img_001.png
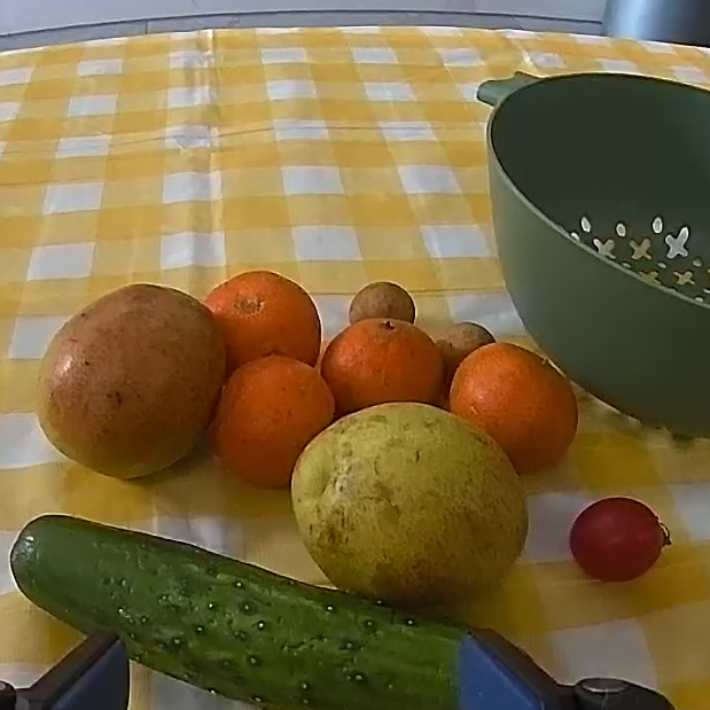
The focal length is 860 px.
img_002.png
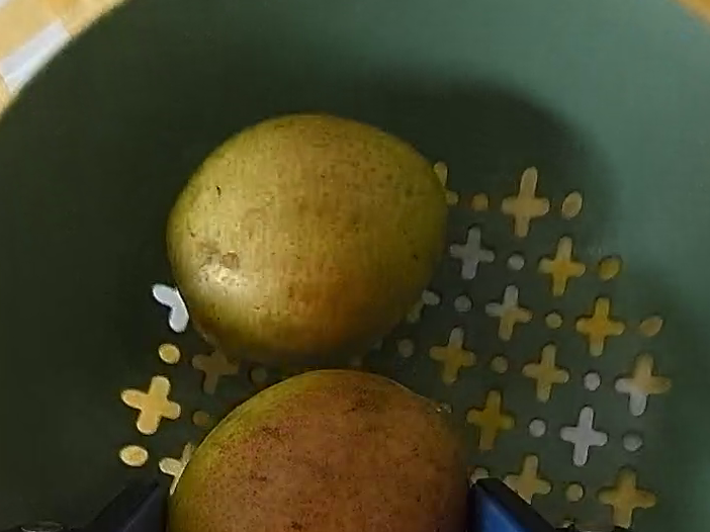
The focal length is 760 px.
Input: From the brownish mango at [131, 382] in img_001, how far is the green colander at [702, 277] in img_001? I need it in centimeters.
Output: 29.1
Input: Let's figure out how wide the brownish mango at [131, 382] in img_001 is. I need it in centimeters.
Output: 5.8
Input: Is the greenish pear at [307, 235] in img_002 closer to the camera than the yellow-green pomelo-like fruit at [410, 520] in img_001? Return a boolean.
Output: True
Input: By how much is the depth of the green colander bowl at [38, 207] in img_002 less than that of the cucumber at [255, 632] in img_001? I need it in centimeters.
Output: 5.7
